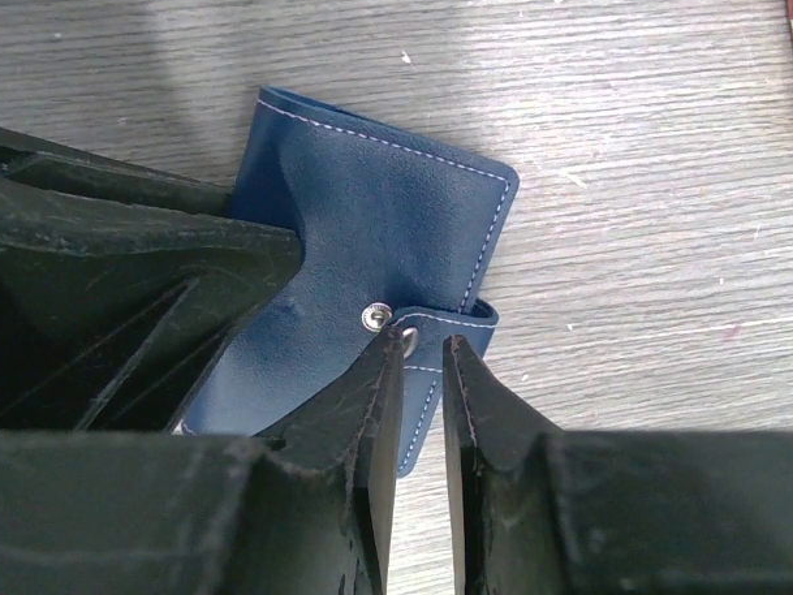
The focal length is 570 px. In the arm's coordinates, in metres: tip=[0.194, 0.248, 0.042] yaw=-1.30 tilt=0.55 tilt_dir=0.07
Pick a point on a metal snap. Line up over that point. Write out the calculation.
Metal snap: pixel (378, 311)
Spot straight below the gripper: (417, 328)
Error right in the picture ≈ -0.010 m
Error up in the picture ≈ 0.005 m
Picture right, in the arm's axes = (cos(yaw), sin(yaw)) = (cos(-1.30), sin(-1.30)) = (0.267, -0.964)
Picture up, in the arm's axes = (-sin(yaw), cos(yaw)) = (0.964, 0.267)
Move = error right × picture right + error up × picture up = -0.010 × (0.267, -0.964) + 0.005 × (0.964, 0.267) = (0.002, 0.011) m
Goal = tip + move = (0.194, 0.248) + (0.002, 0.011) = (0.196, 0.259) m
Distance to move = √(0.002² + 0.011²) = 0.011 m
Lined up to begin with (within 0.02 m)? 0.011 < 0.02, so yes
